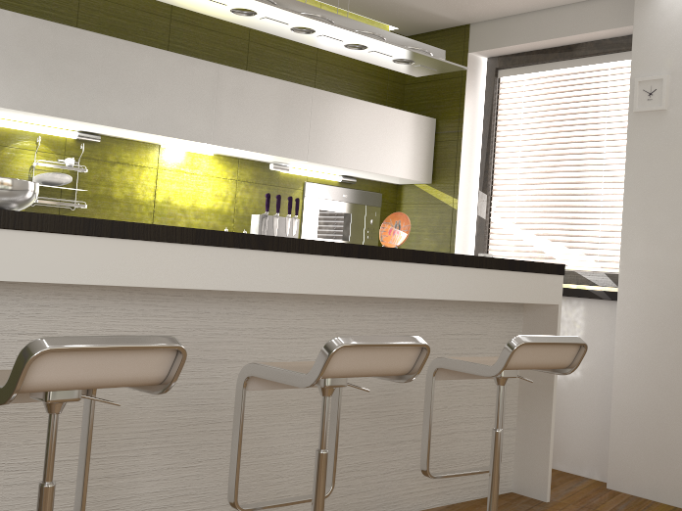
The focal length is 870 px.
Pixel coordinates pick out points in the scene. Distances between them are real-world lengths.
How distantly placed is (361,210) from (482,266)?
2.05 m

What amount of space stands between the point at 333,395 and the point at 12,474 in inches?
39.7

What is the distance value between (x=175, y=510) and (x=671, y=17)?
11.0 feet

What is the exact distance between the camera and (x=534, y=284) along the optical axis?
13.2 ft

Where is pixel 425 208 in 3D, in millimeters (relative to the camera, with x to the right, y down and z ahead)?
(563, -316, 5741)

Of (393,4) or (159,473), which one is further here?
(393,4)

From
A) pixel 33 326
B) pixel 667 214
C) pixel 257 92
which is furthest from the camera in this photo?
pixel 257 92

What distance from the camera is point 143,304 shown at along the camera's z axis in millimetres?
2931

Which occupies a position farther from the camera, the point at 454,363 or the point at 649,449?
the point at 649,449

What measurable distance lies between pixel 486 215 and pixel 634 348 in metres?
1.46

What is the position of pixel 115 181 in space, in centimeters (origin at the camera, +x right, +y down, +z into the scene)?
(-118, -39, 458)

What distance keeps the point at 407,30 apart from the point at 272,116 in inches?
58.7

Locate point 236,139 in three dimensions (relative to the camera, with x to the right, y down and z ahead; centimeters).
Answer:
(-56, -62, 467)

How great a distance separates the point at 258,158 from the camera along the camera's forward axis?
5016 millimetres

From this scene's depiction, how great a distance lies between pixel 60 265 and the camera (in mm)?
2521

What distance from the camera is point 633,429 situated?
14.5ft

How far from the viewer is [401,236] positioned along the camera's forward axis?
407 centimetres

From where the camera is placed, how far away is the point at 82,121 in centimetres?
410

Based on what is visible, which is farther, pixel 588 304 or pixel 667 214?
pixel 588 304

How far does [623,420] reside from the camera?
4451 millimetres

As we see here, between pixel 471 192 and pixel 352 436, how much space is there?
2477mm

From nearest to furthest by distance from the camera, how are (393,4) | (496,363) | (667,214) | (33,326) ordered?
(33,326) < (496,363) < (667,214) < (393,4)

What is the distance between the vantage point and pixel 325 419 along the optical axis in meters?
2.65
